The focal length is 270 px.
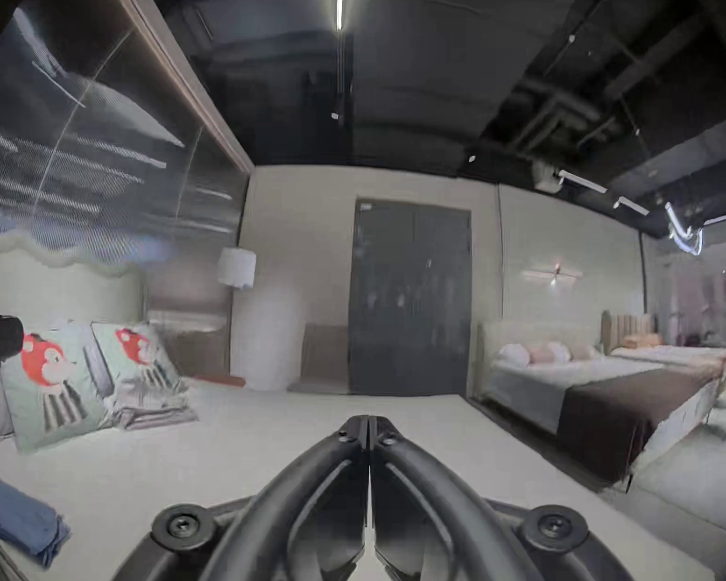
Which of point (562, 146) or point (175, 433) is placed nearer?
point (175, 433)

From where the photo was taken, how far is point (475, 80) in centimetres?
156.2

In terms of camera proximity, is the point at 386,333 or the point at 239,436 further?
the point at 386,333

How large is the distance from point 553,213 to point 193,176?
14.648 feet

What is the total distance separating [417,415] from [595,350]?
118.71 inches

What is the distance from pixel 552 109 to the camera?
2243 mm

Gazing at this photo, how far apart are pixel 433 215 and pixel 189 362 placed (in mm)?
3062

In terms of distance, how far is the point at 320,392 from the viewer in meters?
1.654

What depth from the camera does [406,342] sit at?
2946 mm

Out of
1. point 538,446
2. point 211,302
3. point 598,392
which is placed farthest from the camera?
point 211,302

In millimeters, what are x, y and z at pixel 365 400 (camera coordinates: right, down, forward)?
(8, 557, 1277)

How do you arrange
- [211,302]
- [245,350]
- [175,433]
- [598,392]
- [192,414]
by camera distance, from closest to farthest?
[175,433]
[192,414]
[598,392]
[211,302]
[245,350]

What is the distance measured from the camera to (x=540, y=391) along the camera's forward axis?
5.543 ft

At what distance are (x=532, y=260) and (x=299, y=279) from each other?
297.7 cm

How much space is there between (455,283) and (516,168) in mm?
2090

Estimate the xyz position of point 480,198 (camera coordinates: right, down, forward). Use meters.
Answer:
(1.526, -1.225, 3.151)

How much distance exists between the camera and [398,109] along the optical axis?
2080 millimetres

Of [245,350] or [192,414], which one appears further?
[245,350]

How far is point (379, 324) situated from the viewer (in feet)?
9.683

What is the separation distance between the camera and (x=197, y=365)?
2.084m

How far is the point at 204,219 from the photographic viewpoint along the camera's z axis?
7.224ft

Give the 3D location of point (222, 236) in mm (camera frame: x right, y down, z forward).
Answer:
(-1513, -588, 2574)

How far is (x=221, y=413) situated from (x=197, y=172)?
207.6 centimetres
